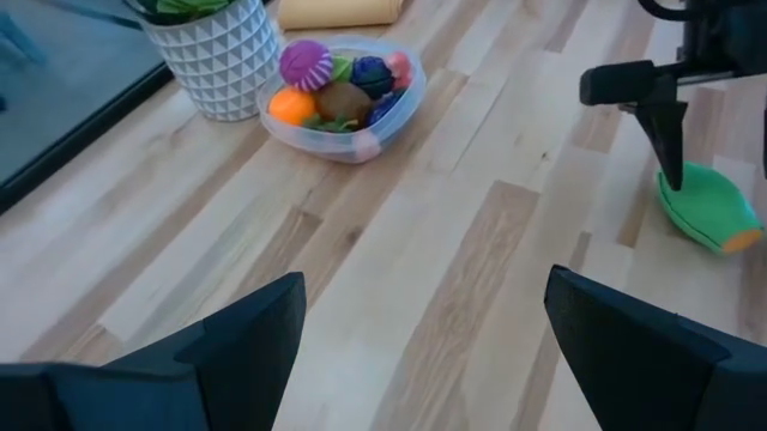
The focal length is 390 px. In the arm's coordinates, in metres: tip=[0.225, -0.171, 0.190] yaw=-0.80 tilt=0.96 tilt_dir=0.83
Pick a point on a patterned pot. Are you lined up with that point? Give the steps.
Patterned pot: at (219, 49)
Going straight down, the gripper lands at: (426, 408)
Offset right in the picture: about -0.204 m
Offset up in the picture: about 0.341 m
Picture right, in the arm's axes = (cos(yaw), sin(yaw)) = (cos(-0.80), sin(-0.80)) = (0.697, -0.717)
Picture up, in the arm's axes = (-sin(yaw), cos(yaw)) = (0.717, 0.697)
Move = offset right * picture right + offset up * picture up = -0.204 * (0.697, -0.717) + 0.341 * (0.717, 0.697) = (0.102, 0.384) m
Goal = tip + move = (0.225, -0.171) + (0.102, 0.384) = (0.327, 0.213) m
Length of the move = sqrt(0.102^2 + 0.384^2) = 0.397 m
Lined up (within 0.02 m)? 0.397 >= 0.02, so no
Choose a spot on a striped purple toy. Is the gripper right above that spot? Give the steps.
Striped purple toy: at (305, 59)
Going straight down, the gripper lands at: (426, 408)
Offset right in the picture: about -0.108 m
Offset up in the picture: about 0.314 m
Picture right, in the arm's axes = (cos(yaw), sin(yaw)) = (cos(-0.80), sin(-0.80)) = (0.697, -0.717)
Picture up, in the arm's axes = (-sin(yaw), cos(yaw)) = (0.717, 0.697)
Move = offset right * picture right + offset up * picture up = -0.108 * (0.697, -0.717) + 0.314 * (0.717, 0.697) = (0.150, 0.296) m
Goal = tip + move = (0.225, -0.171) + (0.150, 0.296) = (0.375, 0.125) m
Length of the move = sqrt(0.150^2 + 0.296^2) = 0.332 m
Lined up (within 0.02 m)? 0.332 >= 0.02, so no
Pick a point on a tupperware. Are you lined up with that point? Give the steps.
Tupperware: at (355, 147)
Going straight down, the gripper lands at: (426, 408)
Offset right in the picture: about -0.059 m
Offset up in the picture: about 0.233 m
Picture right, in the arm's axes = (cos(yaw), sin(yaw)) = (cos(-0.80), sin(-0.80)) = (0.697, -0.717)
Picture up, in the arm's axes = (-sin(yaw), cos(yaw)) = (0.717, 0.697)
Move = offset right * picture right + offset up * picture up = -0.059 * (0.697, -0.717) + 0.233 * (0.717, 0.697) = (0.126, 0.205) m
Goal = tip + move = (0.225, -0.171) + (0.126, 0.205) = (0.351, 0.034) m
Length of the move = sqrt(0.126^2 + 0.205^2) = 0.241 m
Lined up (within 0.02 m)? 0.241 >= 0.02, so no
